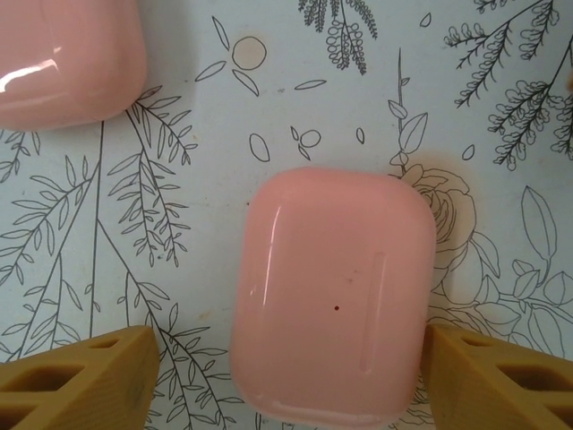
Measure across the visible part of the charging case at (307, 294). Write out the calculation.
True size ≈ 4.3 cm
Endpoints: (238, 286), (427, 310)
Size in pixels = sqrt((427 - 238)^2 + (310 - 286)^2) = 191 px
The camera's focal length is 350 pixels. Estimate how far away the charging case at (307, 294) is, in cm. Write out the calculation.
Depth = focal length * true size / size in pixels = 350 * 4.3 / 191 = 7.9 cm
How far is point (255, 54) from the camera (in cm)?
9.5
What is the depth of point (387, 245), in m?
0.074
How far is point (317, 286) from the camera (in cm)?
7.5
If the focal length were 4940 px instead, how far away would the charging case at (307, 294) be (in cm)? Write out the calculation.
Depth = focal length * true size / size in pixels = 4940 * 4.3 / 191 = 111.2 cm
